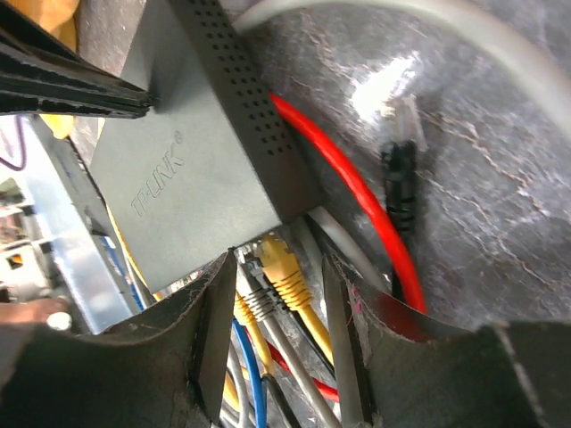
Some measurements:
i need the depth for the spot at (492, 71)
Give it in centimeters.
9.2
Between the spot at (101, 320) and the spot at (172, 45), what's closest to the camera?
spot at (172, 45)
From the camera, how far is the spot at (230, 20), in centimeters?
15.4
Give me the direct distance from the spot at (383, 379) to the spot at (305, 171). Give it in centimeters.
8.9
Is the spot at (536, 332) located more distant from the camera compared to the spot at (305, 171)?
no
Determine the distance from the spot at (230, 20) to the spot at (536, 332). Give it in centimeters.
16.3
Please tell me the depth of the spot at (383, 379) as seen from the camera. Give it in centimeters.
6.1
